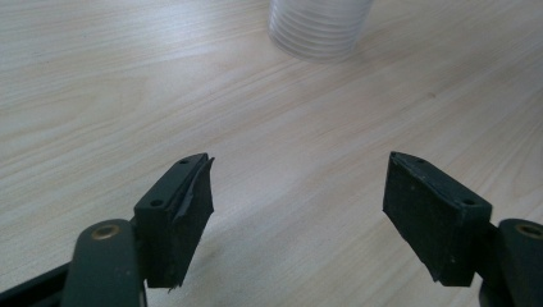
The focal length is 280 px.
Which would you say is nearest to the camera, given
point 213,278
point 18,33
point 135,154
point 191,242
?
point 191,242

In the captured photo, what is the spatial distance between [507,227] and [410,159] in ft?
0.110

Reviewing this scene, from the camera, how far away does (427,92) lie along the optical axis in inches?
8.08

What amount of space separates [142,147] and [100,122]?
0.029 m

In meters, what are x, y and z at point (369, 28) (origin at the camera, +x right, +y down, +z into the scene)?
(0.085, -0.109, 0.240)

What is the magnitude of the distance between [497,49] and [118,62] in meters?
0.317

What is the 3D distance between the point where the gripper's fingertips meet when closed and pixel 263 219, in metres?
0.036

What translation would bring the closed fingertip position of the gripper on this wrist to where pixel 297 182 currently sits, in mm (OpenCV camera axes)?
(4, 8, 36)

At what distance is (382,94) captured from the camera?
197 millimetres

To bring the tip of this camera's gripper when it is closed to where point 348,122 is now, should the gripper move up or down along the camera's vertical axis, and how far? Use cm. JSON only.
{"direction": "up", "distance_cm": 2.8}

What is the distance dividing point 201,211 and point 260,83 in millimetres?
116

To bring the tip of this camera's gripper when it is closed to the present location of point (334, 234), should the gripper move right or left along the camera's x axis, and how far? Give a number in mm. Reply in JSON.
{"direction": "right", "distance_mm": 22}

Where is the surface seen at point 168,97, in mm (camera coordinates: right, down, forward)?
(-62, -34, 167)

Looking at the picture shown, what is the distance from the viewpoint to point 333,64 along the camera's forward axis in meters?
0.206

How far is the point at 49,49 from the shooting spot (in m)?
0.174

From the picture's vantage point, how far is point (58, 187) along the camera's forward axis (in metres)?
0.129

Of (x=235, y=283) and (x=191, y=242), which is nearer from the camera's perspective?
(x=191, y=242)

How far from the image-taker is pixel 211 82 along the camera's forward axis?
7.03 inches

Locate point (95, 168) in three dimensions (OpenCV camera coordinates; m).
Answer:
(-0.087, 0.007, 0.137)

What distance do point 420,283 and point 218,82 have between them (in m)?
0.158

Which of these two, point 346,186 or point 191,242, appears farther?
point 346,186

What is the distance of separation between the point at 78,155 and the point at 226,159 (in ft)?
0.241

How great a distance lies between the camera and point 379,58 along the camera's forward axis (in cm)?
21.9

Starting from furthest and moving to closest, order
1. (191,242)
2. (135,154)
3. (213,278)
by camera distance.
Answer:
(135,154) > (213,278) > (191,242)

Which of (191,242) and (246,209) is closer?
(191,242)

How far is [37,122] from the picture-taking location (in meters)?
0.145

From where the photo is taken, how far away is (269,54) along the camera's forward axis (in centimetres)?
20.2
